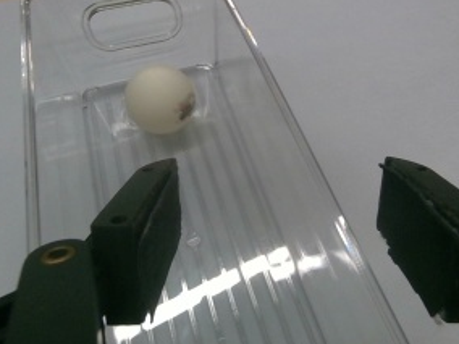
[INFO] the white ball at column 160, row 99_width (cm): 4.1
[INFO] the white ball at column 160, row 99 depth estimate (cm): 19.7
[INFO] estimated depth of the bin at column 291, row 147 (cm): 22.0
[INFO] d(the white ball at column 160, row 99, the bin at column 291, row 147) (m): 0.084
